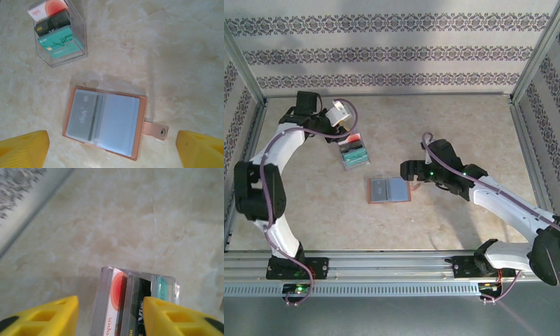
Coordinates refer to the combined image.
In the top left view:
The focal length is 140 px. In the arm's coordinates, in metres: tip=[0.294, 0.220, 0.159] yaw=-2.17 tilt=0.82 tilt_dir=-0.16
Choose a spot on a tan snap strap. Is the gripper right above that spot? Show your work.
Tan snap strap: at (155, 129)
Where the gripper would land: (149, 129)
Error right in the image ≈ 0.011 m
Error up in the image ≈ 0.000 m
Image right, in the arm's axes = (cos(yaw), sin(yaw)) = (cos(-2.17), sin(-2.17)) = (-0.564, -0.826)
Image up, in the arm's axes = (-sin(yaw), cos(yaw)) = (0.826, -0.564)
Move = error right × image right + error up × image up = 0.011 × (-0.564, -0.826) + 0.000 × (0.826, -0.564) = (-0.006, -0.009) m
Goal = tip + move = (0.294, 0.220) + (-0.006, -0.009) = (0.288, 0.211) m
Length of the move = √((-0.006)² + (-0.009)²) = 0.011 m
Lined up (within 0.02 m)? 0.011 < 0.02, so yes
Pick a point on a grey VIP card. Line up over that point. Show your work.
Grey VIP card: at (82, 113)
Where the gripper would land: (149, 129)
Error right in the image ≈ -0.124 m
Error up in the image ≈ 0.028 m
Image right, in the arm's axes = (cos(yaw), sin(yaw)) = (cos(-2.17), sin(-2.17)) = (-0.564, -0.826)
Image up, in the arm's axes = (-sin(yaw), cos(yaw)) = (0.826, -0.564)
Move = error right × image right + error up × image up = -0.124 × (-0.564, -0.826) + 0.028 × (0.826, -0.564) = (0.093, 0.087) m
Goal = tip + move = (0.294, 0.220) + (0.093, 0.087) = (0.387, 0.307) m
Length of the move = √(0.093² + 0.087²) = 0.127 m
Lined up already (within 0.02 m)? 0.127 ≥ 0.02, so no
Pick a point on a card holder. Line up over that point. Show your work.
Card holder: at (104, 122)
Where the gripper would land: (149, 129)
Error right in the image ≈ -0.076 m
Error up in the image ≈ 0.011 m
Image right, in the arm's axes = (cos(yaw), sin(yaw)) = (cos(-2.17), sin(-2.17)) = (-0.564, -0.826)
Image up, in the arm's axes = (-sin(yaw), cos(yaw)) = (0.826, -0.564)
Move = error right × image right + error up × image up = -0.076 × (-0.564, -0.826) + 0.011 × (0.826, -0.564) = (0.052, 0.057) m
Goal = tip + move = (0.294, 0.220) + (0.052, 0.057) = (0.346, 0.277) m
Length of the move = √(0.052² + 0.057²) = 0.077 m
Lined up already (within 0.02 m)? 0.077 ≥ 0.02, so no
